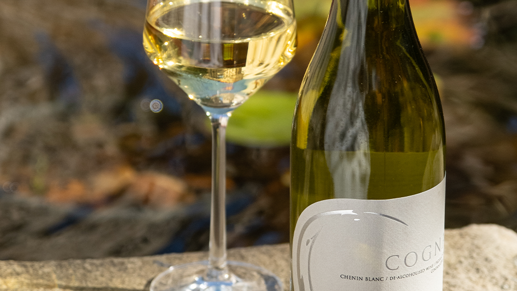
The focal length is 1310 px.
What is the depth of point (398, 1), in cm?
66.3
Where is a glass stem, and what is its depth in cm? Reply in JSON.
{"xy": [217, 195], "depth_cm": 73.3}
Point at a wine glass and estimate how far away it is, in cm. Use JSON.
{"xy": [220, 48], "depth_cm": 68.3}
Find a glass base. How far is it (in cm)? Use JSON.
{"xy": [216, 290], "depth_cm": 74.4}
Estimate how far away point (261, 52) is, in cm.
68.9
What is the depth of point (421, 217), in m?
0.625
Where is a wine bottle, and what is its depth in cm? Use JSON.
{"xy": [366, 156], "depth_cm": 65.9}
